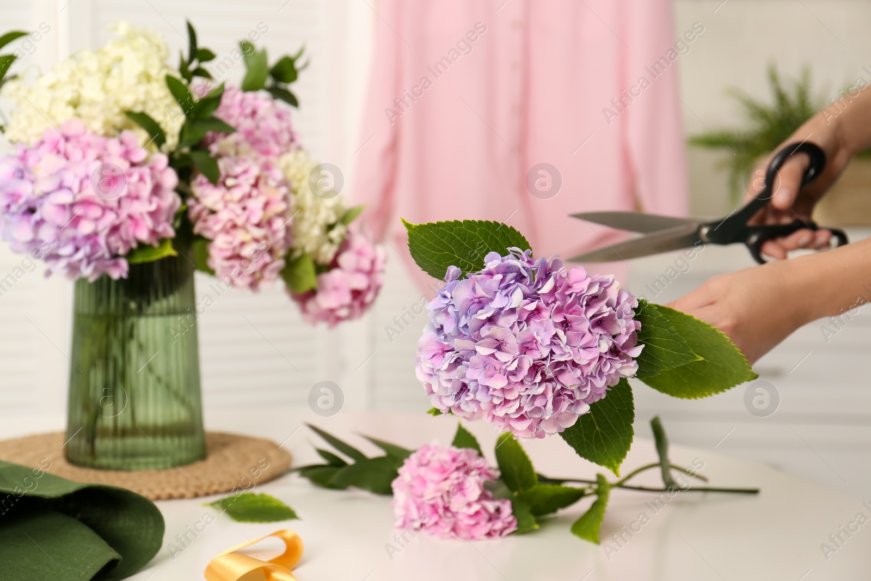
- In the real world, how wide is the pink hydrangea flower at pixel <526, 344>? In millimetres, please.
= 135
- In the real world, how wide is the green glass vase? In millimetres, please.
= 114
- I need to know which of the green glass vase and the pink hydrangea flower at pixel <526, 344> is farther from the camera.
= green glass vase
